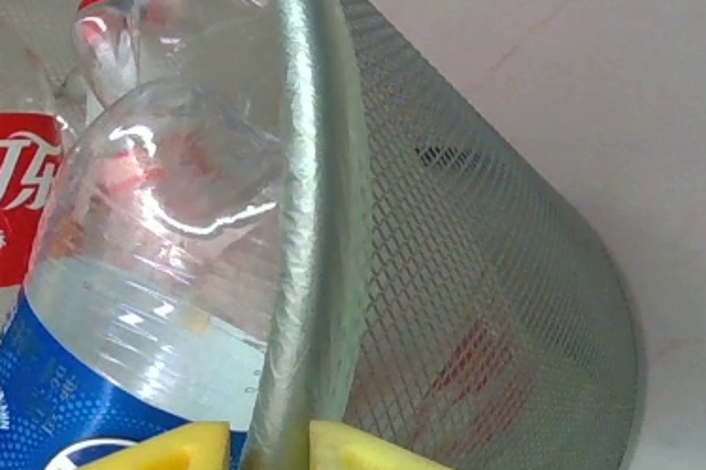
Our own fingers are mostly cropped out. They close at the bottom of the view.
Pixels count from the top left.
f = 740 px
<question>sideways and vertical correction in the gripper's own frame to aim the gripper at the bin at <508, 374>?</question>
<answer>Right: 68 mm, then down: 66 mm.</answer>
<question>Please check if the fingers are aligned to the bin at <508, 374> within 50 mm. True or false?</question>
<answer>False.</answer>
